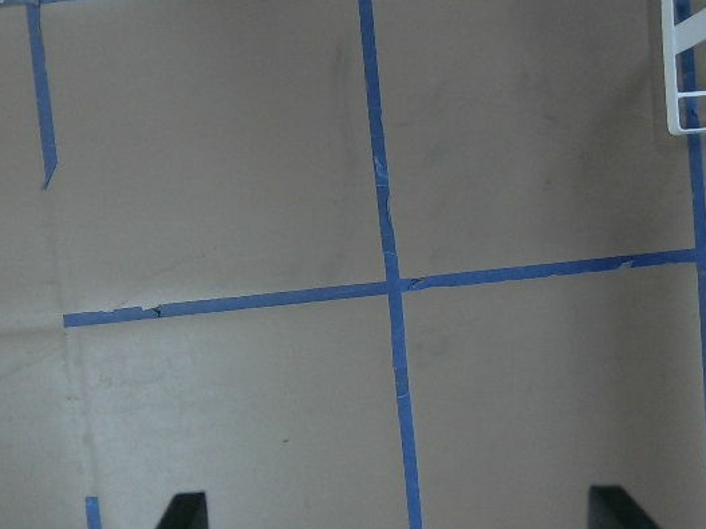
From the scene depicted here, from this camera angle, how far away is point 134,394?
18.42 inches

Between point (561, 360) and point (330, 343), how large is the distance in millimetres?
178

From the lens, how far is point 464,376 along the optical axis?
1.558 feet

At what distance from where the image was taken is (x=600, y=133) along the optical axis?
1.545 ft

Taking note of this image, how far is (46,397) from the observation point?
0.466 m

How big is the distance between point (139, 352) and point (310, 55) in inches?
10.06

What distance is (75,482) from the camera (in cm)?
46.9

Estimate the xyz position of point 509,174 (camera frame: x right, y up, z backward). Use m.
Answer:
(0.117, 0.067, -0.470)

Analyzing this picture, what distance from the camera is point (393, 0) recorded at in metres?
0.463

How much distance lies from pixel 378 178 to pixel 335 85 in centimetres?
7.6

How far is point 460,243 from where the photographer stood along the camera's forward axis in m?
0.471

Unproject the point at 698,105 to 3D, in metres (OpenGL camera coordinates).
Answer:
(0.259, 0.120, -0.471)

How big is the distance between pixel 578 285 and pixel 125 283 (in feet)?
1.120

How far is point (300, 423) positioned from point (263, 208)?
0.166m

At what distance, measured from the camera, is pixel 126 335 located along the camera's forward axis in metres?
0.466

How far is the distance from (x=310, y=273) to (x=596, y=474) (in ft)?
0.889

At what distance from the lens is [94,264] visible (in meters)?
0.464

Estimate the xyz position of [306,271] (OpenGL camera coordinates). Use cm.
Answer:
(-3.5, -0.5, -46.9)
